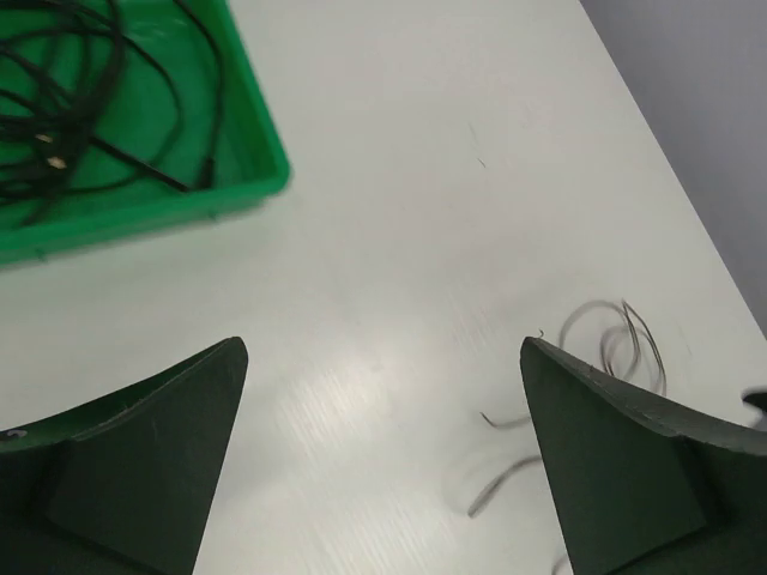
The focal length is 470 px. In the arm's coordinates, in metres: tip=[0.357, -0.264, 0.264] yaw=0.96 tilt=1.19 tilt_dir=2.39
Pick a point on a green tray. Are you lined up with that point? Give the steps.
Green tray: pixel (252, 162)
Spot straight below the gripper: (282, 399)
Error right in the image: about -0.040 m
Error up in the image: about 0.199 m
Image right, in the arm's axes = (cos(yaw), sin(yaw)) = (cos(0.96), sin(0.96)) = (0.574, 0.819)
Image up, in the arm's axes = (-sin(yaw), cos(yaw)) = (-0.819, 0.574)
Move = error right * image right + error up * image up = -0.040 * (0.574, 0.819) + 0.199 * (-0.819, 0.574) = (-0.186, 0.081) m
Goal = tip + move = (0.357, -0.264) + (-0.186, 0.081) = (0.171, -0.183) m
Distance to move = sqrt((-0.186)^2 + 0.081^2) = 0.203 m
Lined up (within 0.02 m)? 0.203 >= 0.02, so no
